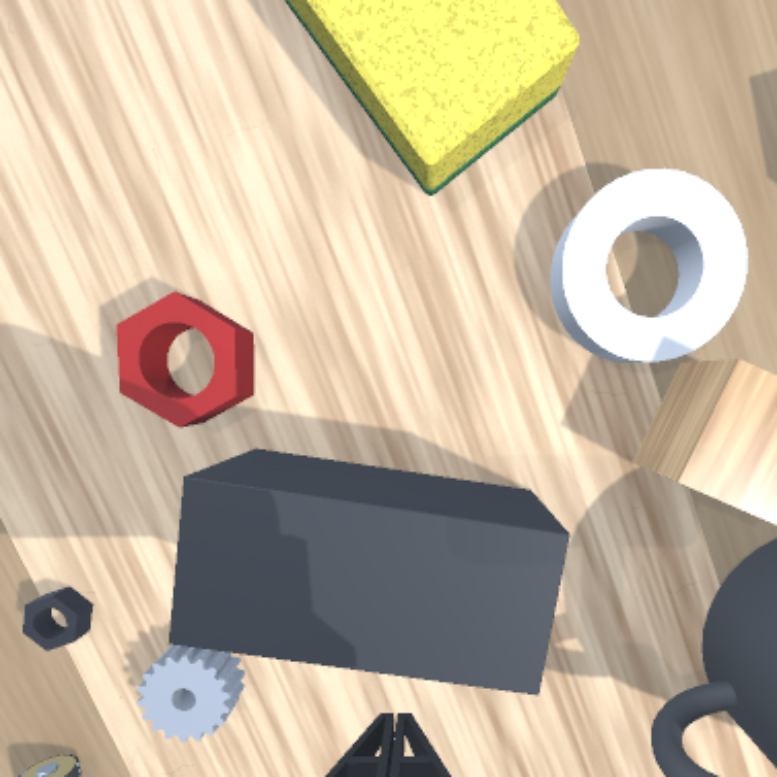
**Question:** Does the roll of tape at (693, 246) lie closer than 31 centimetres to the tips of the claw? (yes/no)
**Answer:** yes

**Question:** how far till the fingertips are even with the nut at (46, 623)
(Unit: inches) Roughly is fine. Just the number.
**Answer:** 3

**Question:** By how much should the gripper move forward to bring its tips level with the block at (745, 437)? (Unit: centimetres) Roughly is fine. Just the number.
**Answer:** 5

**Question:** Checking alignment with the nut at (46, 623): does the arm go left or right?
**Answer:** left

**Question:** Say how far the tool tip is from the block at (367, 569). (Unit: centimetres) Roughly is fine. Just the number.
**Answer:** 4

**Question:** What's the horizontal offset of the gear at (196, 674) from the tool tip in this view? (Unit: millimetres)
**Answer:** left by 77

